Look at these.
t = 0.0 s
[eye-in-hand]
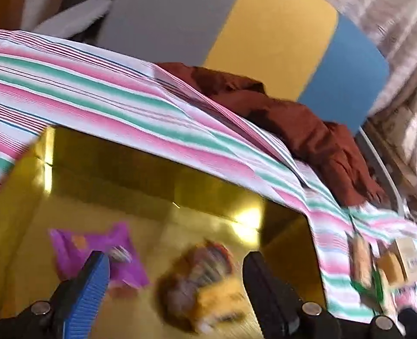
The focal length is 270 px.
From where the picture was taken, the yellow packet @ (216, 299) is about 0.169m away.
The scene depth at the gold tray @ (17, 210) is 0.169m.
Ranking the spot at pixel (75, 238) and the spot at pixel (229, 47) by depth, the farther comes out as the spot at pixel (229, 47).
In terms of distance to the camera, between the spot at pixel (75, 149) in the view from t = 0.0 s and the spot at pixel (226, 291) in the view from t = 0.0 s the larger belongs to the spot at pixel (75, 149) in the view from t = 0.0 s.
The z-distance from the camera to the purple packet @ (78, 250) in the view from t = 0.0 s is 0.160m.
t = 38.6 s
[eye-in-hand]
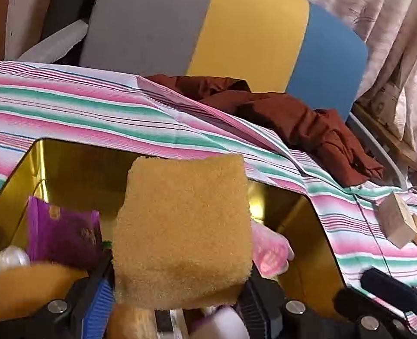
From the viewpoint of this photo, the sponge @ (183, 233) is 0.096m away.
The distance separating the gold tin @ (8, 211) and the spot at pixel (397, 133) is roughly 1.578m.
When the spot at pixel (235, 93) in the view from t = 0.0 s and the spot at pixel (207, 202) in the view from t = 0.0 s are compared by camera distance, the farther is the spot at pixel (235, 93) in the view from t = 0.0 s.
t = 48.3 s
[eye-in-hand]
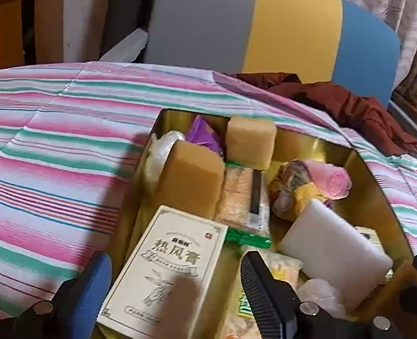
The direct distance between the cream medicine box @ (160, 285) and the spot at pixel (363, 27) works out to 1.251m.
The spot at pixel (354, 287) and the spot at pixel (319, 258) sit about 0.043m from each other.
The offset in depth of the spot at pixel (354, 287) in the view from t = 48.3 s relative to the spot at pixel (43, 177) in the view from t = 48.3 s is -0.067m.
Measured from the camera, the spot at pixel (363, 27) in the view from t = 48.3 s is 0.898m away.
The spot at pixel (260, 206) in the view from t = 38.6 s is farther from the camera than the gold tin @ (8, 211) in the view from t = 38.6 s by 0.126m.
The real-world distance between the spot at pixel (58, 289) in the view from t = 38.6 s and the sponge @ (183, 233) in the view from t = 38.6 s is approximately 0.067m.
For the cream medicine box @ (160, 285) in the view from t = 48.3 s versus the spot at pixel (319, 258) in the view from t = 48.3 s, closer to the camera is the cream medicine box @ (160, 285) in the view from t = 48.3 s.
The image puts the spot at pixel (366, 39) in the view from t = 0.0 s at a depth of 0.888m.
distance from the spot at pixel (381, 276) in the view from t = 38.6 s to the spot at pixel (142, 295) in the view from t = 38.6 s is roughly 0.167m
